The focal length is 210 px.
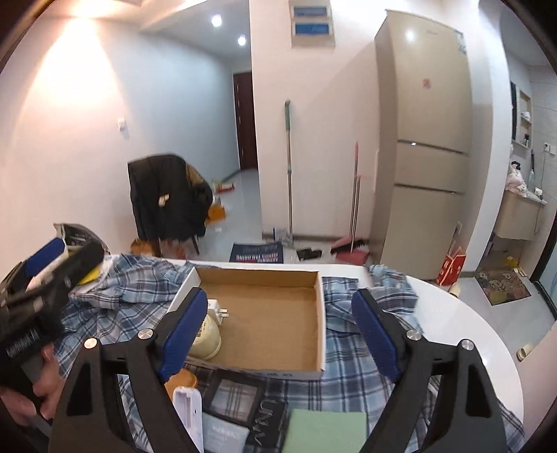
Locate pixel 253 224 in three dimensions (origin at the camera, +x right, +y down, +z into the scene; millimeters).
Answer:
(-257, -90, 2248)

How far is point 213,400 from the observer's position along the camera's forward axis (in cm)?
20.7

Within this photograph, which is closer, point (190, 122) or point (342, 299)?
point (342, 299)

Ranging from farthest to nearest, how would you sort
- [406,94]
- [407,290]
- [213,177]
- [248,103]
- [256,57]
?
[248,103] > [213,177] > [256,57] > [406,94] > [407,290]

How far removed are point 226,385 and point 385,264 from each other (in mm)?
1339

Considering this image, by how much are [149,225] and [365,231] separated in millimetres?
1730

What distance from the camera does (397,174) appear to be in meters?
1.018

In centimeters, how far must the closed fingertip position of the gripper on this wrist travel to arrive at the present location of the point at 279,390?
19.3

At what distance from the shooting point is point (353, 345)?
0.905ft

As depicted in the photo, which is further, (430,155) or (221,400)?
(430,155)

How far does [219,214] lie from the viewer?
233.5 centimetres

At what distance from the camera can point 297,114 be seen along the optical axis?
140.5 cm

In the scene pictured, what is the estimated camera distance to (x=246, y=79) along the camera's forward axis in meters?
3.456

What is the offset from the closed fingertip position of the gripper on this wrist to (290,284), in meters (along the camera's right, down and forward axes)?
(0.022, 0.059, 0.255)

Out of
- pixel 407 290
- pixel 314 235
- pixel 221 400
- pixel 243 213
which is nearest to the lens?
pixel 221 400

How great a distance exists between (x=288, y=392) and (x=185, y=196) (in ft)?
4.660

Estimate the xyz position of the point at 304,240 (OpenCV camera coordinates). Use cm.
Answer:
(23.8, 6.9, 189.2)

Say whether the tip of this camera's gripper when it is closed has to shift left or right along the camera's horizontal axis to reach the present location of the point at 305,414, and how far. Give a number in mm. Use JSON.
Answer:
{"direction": "right", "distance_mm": 32}

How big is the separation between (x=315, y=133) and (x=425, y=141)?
803 mm

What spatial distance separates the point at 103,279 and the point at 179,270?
21.4cm

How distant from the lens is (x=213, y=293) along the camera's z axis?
0.381m

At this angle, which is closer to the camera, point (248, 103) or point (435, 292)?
point (435, 292)

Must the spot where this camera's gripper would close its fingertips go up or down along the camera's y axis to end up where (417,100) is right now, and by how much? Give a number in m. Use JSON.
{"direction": "up", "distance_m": 0.727}

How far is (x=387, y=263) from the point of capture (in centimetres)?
129.9

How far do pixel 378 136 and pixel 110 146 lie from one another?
2.236 m

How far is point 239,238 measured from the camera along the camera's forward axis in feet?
6.579

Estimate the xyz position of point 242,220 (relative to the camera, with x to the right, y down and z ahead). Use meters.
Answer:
(-0.384, -0.133, 2.339)
